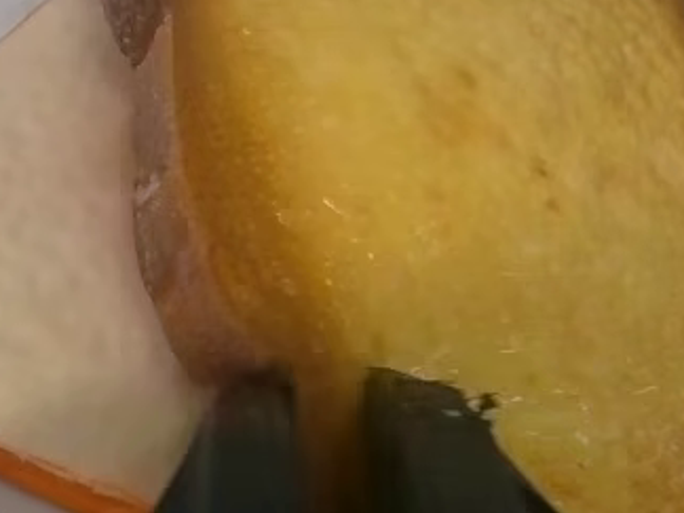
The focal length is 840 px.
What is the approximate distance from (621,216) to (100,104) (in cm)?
8.0

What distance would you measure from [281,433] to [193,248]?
28mm

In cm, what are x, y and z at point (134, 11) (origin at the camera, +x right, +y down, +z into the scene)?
(-3.0, -3.5, 11.9)

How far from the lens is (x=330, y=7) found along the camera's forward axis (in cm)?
12.1

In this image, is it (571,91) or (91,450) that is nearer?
(91,450)

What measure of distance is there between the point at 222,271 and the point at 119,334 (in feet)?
0.075

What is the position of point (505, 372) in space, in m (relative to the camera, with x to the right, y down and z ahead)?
(0.020, 0.015, 0.107)

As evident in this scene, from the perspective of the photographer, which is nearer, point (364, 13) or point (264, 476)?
point (264, 476)

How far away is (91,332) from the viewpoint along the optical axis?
0.357ft

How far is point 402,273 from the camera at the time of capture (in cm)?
10.5

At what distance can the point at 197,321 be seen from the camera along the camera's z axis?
98 mm

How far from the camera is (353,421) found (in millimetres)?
93

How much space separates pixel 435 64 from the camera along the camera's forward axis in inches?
4.89

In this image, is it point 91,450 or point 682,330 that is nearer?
point 91,450

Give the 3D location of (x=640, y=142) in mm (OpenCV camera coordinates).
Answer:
(45, -17, 135)

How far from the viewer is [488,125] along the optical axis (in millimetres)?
123

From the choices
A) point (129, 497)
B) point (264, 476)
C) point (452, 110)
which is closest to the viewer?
point (264, 476)

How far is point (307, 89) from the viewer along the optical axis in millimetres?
111

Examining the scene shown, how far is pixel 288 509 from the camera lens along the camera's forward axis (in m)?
0.067

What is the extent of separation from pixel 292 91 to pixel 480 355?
0.041 m

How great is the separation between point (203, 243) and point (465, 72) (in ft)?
0.169

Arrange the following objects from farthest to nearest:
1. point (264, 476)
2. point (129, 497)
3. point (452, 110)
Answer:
point (452, 110) > point (129, 497) > point (264, 476)
